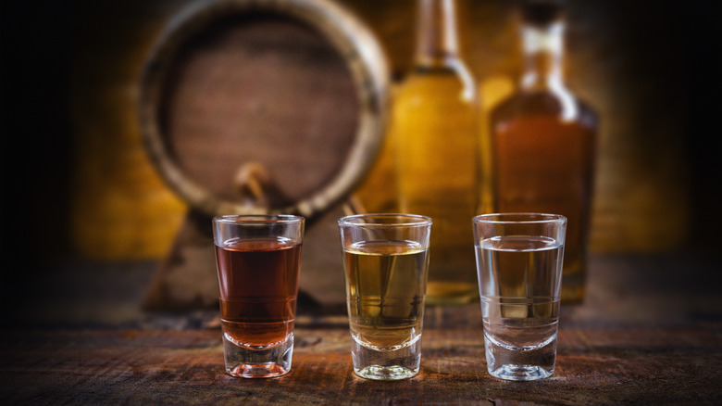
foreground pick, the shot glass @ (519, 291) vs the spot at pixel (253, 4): the shot glass @ (519, 291)
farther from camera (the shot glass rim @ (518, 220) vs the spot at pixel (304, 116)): the spot at pixel (304, 116)
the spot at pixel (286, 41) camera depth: 70 centimeters
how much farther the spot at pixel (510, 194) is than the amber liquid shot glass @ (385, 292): 23 centimeters
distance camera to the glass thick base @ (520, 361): 52 centimeters
